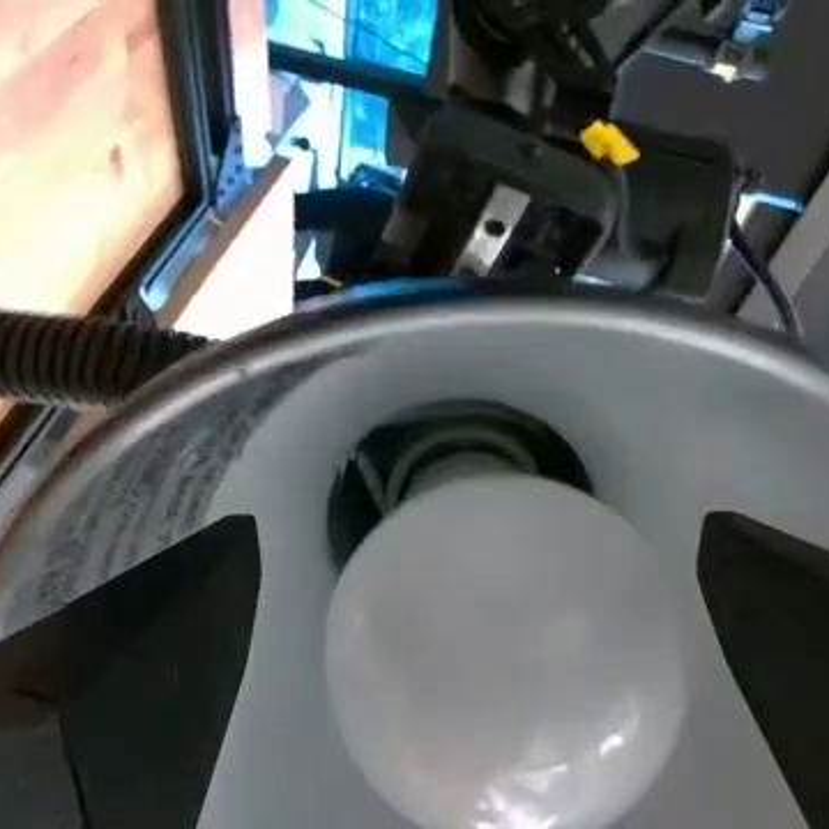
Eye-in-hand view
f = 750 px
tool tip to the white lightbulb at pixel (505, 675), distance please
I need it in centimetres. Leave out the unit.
2.2
